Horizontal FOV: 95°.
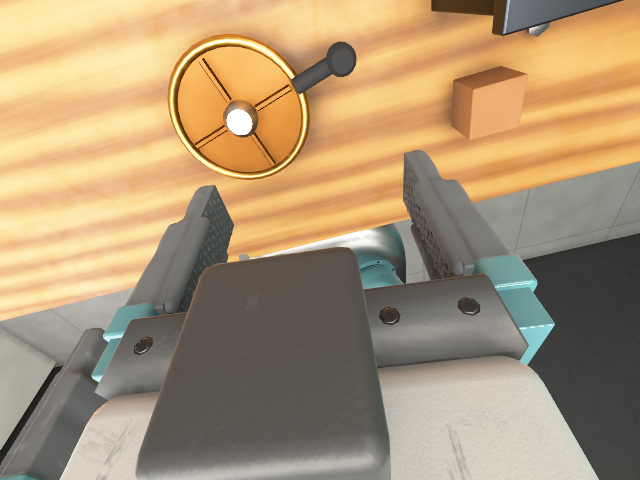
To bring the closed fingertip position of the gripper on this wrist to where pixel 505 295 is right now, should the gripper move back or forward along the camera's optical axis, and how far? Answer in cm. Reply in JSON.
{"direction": "back", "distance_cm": 7.8}

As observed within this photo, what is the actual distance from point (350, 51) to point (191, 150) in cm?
19.9

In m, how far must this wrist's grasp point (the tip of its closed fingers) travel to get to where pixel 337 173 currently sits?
0.26

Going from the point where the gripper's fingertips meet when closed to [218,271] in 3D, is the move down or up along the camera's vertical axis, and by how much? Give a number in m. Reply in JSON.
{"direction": "down", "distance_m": 0.032}

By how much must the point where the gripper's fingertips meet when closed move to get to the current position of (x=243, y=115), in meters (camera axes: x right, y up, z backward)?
(-0.075, 0.103, -0.148)

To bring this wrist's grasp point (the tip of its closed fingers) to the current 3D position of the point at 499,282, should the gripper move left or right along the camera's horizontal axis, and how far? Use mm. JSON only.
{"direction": "right", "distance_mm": 52}

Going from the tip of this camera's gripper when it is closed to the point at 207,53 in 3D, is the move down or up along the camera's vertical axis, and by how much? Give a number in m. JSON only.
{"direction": "up", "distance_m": 0.154}

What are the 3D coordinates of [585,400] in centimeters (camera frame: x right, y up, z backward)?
(101.0, -61.1, -112.5)

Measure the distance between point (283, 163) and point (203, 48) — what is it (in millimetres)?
135

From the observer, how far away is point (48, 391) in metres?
0.15

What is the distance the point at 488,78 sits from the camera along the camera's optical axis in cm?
31.7

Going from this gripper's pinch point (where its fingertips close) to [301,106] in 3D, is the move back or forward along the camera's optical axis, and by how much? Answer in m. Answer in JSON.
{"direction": "forward", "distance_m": 0.162}

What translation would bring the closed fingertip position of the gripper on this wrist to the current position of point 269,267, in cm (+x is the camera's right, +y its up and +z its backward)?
(-0.5, -3.1, 10.1)

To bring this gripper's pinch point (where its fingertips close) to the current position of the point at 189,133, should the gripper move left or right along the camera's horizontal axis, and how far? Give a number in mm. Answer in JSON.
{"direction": "left", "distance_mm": 141}

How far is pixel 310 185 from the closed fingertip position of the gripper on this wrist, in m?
0.26

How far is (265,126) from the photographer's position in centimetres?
33.2

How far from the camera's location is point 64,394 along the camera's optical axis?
14.8 centimetres

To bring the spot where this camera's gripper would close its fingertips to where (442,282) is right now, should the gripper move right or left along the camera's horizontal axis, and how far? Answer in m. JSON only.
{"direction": "right", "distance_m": 0.034}

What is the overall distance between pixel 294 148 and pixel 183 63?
13.4 centimetres

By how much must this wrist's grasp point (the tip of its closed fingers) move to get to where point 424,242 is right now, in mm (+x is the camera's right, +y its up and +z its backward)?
(49, -27, 29)
